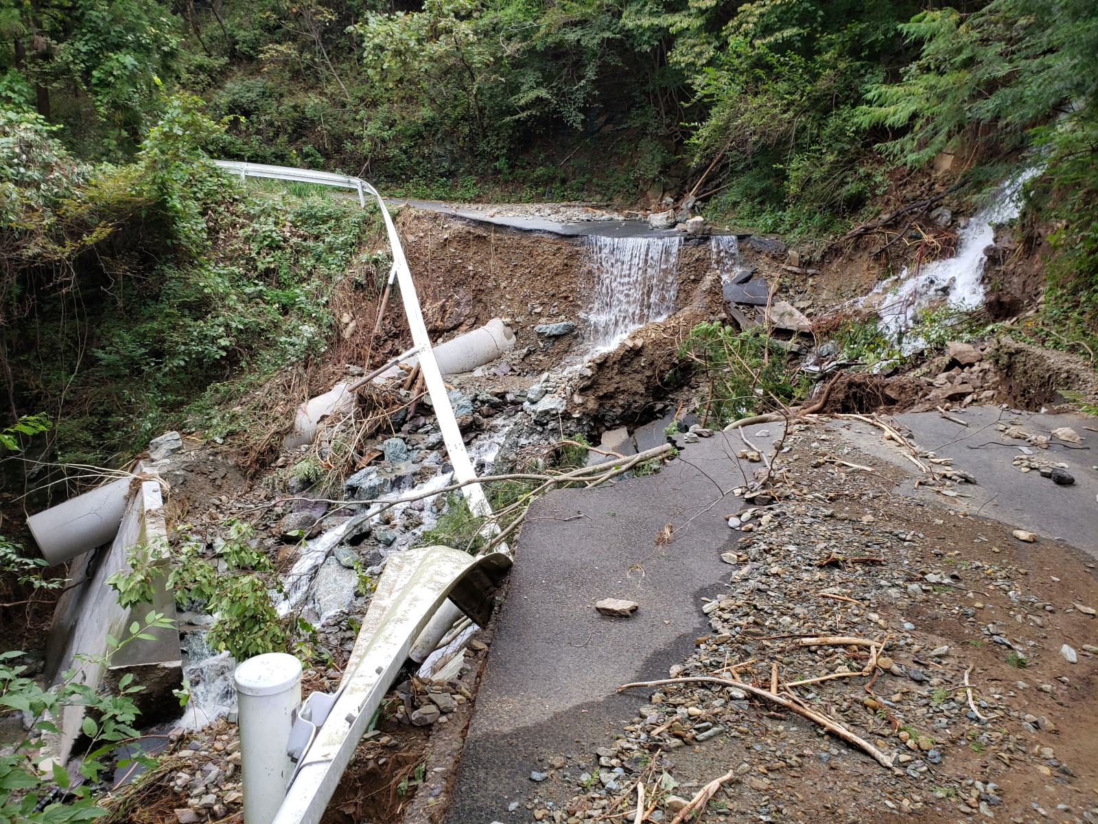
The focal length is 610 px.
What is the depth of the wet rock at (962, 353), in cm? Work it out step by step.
Endpoints: (946, 352), (982, 355)
Actual size: about 36.6 cm
Size in pixels = sqrt((982 - 946)^2 + (355 - 352)^2) = 36 px
Depth = focal length * actual size / size in pixels = 610 * 36.6 / 36 = 620.2 cm
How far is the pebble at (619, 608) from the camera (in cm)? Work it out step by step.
Endpoints: (595, 603), (637, 609)
Actual size: about 21.3 cm
Size in pixels = sqrt((637 - 595)^2 + (609 - 603)^2) = 42 px
Depth = focal length * actual size / size in pixels = 610 * 21.3 / 42 = 309.4 cm
